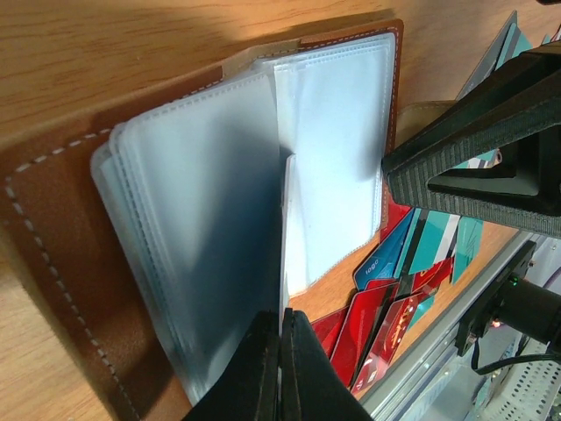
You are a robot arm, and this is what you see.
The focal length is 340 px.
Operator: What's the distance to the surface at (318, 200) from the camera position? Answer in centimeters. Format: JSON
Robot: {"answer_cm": 13.9}
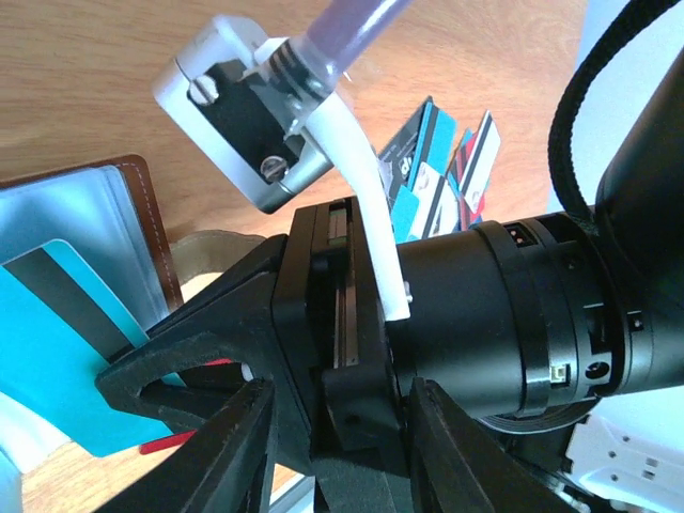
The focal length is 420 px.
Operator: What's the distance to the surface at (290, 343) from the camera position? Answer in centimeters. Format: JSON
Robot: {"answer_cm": 10.4}
